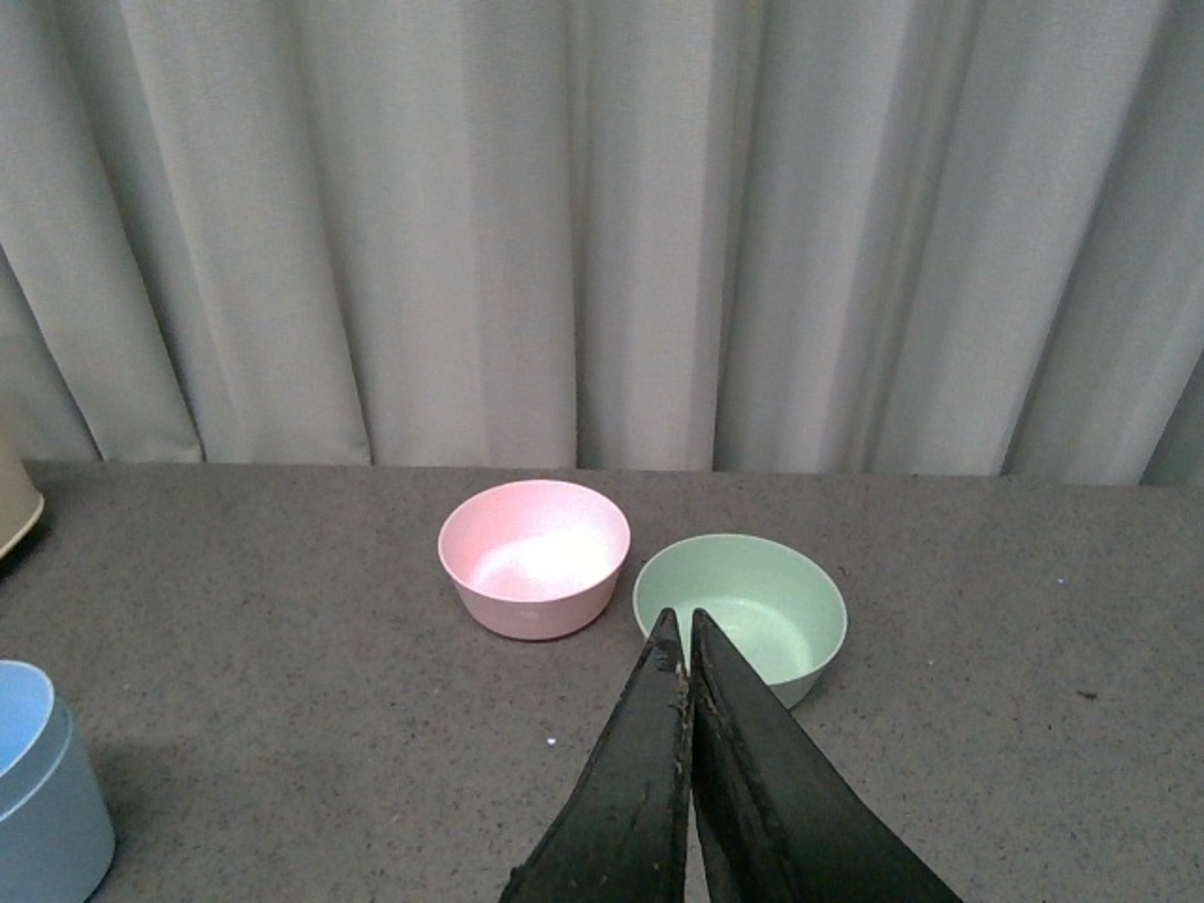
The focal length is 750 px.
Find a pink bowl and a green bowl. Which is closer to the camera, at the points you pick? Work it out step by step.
Pink bowl: pixel (533, 550), depth ~ 52.0 cm
Green bowl: pixel (776, 602), depth ~ 46.4 cm
Compare the depths: 46.4 < 52.0
Answer: green bowl
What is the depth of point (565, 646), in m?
0.453
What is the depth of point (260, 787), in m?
0.372
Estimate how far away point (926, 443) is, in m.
0.640
